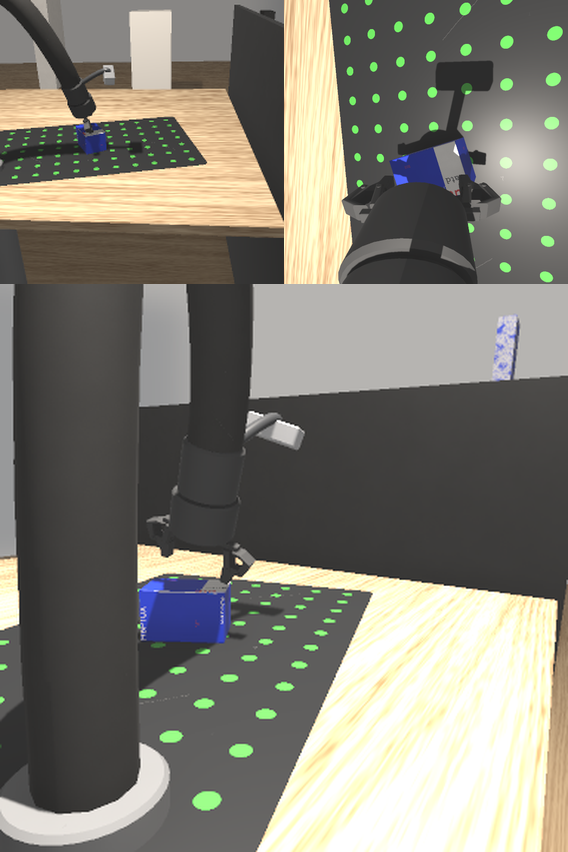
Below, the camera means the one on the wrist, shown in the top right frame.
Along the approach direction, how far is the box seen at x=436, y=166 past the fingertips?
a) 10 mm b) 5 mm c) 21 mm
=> c
